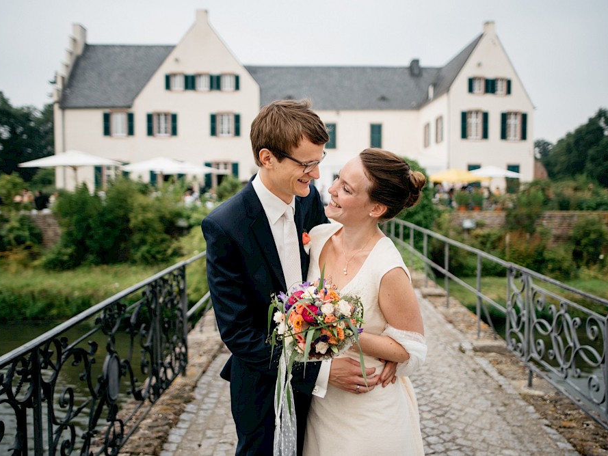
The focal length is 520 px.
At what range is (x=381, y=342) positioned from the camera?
2.08 metres

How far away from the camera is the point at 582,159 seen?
4796 cm

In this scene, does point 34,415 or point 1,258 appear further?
point 1,258

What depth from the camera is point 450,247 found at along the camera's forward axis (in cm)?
1640

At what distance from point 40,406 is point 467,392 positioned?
11.8 ft

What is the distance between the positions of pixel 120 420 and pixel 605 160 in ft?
156

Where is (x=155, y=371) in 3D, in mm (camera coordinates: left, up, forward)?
(1254, -1215, 4419)

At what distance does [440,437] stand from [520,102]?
29814 millimetres

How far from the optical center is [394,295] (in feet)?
6.93

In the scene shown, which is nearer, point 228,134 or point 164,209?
point 164,209

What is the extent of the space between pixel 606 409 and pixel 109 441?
344cm

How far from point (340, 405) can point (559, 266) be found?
55.6 ft

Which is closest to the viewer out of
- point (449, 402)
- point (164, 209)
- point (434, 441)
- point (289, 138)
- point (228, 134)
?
point (289, 138)

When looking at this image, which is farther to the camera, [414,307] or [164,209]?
[164,209]

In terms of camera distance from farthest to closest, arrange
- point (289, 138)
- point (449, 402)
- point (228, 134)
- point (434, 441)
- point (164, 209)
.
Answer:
point (228, 134) > point (164, 209) > point (449, 402) > point (434, 441) > point (289, 138)

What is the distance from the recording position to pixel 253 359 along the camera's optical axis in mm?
2087

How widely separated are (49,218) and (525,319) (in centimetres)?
1826

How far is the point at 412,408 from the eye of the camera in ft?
7.64

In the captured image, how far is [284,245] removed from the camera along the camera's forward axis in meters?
2.25

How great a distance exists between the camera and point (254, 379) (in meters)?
2.21

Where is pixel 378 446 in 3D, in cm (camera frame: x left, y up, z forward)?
(-30, -89, 212)

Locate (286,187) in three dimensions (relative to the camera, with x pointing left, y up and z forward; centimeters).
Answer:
(7, 17, 218)

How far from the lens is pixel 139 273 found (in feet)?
56.4
